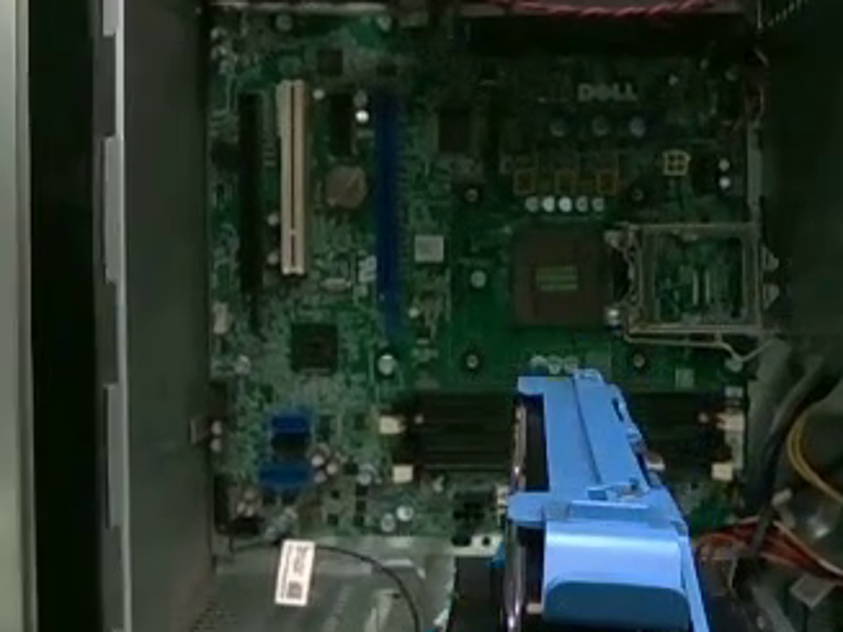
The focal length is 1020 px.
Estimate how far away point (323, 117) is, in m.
0.457
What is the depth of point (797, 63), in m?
0.402
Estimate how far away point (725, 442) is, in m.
0.451
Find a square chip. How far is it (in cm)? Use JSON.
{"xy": [563, 274], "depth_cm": 45.8}
